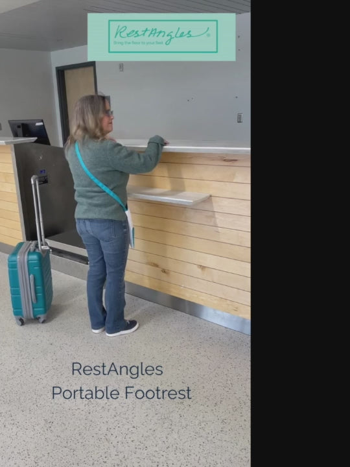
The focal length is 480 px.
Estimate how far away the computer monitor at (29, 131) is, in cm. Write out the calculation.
Edge pixels: (11, 131), (47, 132)
True span ~ 31.7 cm
Apparent span = sqrt((47 - 11)**2 + (132 - 131)**2) = 36 px
Depth = focal length * true span / apparent span = 480 * 31.7 / 36 = 422.7 cm
